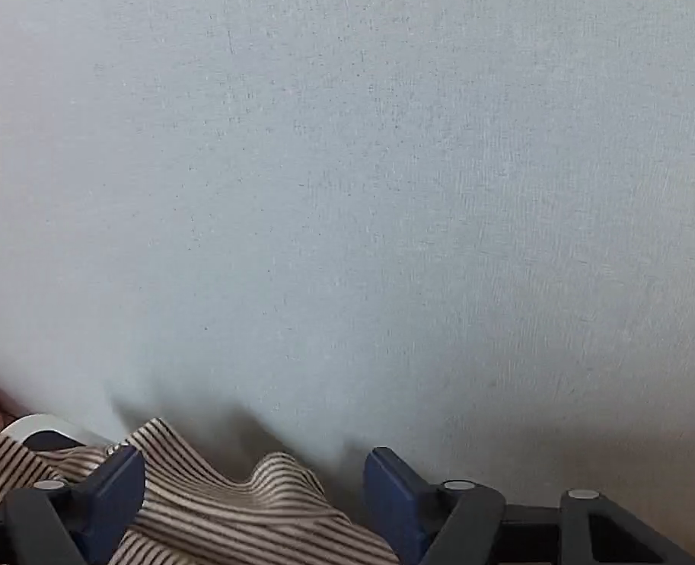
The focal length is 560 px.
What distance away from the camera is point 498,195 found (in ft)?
0.462

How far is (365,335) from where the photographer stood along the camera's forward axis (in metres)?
0.191

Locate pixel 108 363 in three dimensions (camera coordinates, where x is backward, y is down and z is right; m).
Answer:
(-0.276, 0.043, -0.126)

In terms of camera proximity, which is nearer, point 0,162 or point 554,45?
point 554,45

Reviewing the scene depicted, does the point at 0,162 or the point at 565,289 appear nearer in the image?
the point at 565,289

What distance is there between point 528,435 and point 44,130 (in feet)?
0.696

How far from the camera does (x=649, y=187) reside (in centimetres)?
12.1

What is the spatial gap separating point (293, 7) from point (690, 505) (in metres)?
0.217

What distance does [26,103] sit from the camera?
0.181m

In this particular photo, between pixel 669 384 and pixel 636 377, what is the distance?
0.012 metres

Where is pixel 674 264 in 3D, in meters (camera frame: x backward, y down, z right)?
(-0.130, -0.006, 0.087)

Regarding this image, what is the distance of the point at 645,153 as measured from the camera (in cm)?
11.7

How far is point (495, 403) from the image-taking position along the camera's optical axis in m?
0.187

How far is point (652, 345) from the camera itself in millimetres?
147

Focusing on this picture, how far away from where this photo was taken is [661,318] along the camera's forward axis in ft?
0.462

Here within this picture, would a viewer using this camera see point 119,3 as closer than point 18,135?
Yes

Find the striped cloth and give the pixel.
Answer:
(216, 537)

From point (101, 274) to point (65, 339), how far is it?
0.249 feet
